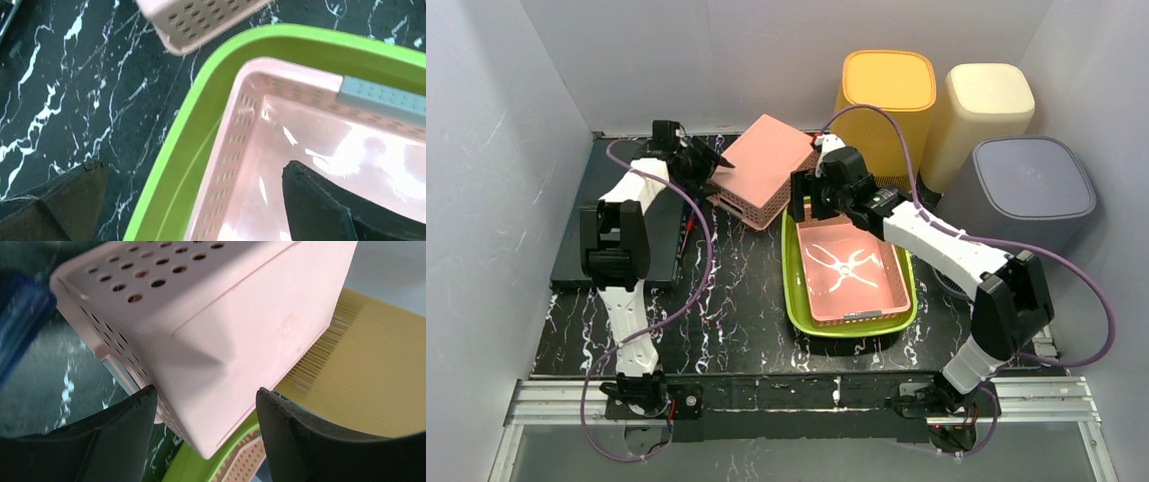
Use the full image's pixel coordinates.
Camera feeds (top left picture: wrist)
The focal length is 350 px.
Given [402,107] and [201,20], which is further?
[201,20]

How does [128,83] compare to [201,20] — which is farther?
[128,83]

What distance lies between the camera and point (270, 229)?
0.303m

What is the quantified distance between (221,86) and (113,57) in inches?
5.79

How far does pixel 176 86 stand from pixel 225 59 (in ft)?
0.336

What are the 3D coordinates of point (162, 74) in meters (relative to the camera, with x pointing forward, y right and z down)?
(0.338, -0.049, -0.044)

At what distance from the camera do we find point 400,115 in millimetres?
213

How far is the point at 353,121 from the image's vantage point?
28.7 centimetres

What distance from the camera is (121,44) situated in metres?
0.351

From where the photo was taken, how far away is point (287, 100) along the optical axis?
0.986ft

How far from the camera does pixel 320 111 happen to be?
0.295 metres

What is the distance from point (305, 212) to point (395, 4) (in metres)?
0.246

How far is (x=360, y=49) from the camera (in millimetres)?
217

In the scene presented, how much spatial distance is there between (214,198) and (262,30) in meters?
0.123

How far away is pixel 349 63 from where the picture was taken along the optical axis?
233mm

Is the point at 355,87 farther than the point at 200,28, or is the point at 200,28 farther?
the point at 200,28

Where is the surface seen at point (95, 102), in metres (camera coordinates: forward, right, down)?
(0.355, -0.120, -0.018)
